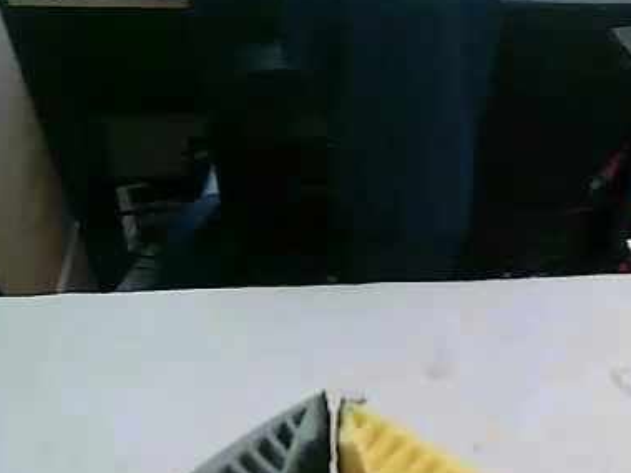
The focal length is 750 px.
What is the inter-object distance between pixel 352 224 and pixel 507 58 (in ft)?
0.676

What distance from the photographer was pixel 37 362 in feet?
1.588

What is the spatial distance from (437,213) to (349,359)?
222 millimetres

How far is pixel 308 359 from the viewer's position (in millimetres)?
461

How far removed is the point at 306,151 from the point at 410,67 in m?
0.127

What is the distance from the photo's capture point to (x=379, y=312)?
0.499 m

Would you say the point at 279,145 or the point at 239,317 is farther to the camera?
the point at 279,145

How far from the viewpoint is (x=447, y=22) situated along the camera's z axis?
0.569 metres

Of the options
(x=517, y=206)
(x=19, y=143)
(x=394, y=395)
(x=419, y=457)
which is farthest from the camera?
(x=19, y=143)

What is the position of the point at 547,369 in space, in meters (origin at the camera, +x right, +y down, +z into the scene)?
(0.135, 0.078, 0.425)

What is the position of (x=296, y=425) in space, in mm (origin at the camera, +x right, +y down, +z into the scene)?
(-3, 29, 114)

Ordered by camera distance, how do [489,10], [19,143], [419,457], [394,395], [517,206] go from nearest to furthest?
[419,457]
[394,395]
[489,10]
[517,206]
[19,143]

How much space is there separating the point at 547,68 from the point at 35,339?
1.612 ft

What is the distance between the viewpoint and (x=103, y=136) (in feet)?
6.058

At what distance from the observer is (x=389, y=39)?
569 millimetres

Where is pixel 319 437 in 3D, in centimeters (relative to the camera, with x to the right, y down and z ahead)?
(0.1, 3.1, 11.3)

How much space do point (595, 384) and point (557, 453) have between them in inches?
2.40

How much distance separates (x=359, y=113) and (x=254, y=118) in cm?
11.6

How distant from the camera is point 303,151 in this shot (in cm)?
66.1

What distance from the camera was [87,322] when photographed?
51.6 centimetres

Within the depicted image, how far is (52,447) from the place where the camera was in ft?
1.356

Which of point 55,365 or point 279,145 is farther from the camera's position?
point 279,145

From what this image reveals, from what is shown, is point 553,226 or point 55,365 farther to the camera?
point 553,226
